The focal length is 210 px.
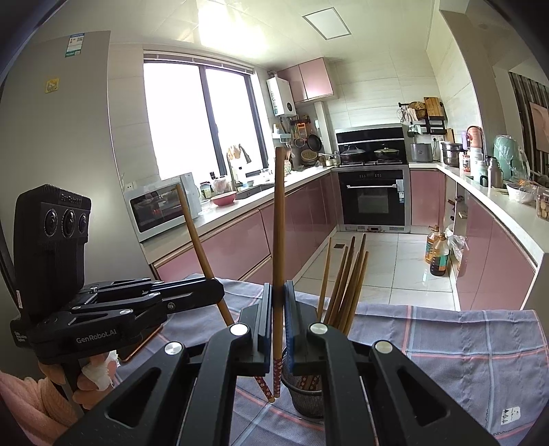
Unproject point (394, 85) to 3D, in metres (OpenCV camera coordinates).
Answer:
(1.471, -1.893, 1.792)

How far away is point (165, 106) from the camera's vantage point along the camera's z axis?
126.9cm

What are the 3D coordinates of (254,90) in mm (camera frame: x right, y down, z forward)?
(-254, -1759, 2066)

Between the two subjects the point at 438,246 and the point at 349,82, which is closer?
the point at 438,246

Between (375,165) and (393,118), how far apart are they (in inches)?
32.37

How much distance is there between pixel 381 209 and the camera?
2.130m

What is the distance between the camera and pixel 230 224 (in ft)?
3.493

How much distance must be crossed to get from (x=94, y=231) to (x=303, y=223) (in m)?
1.547

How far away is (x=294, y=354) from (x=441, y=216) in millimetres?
2371

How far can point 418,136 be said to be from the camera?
6.282 ft

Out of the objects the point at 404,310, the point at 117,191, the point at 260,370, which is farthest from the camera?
the point at 117,191

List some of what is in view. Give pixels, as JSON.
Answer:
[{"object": "black wire-mesh holder", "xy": [305, 394]}]

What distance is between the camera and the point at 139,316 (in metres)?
0.093

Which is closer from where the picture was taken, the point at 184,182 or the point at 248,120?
the point at 184,182

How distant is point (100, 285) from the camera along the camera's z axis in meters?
0.133

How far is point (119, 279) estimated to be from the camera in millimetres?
528

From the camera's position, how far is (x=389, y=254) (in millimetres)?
1805

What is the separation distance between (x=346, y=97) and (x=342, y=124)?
15.61 inches
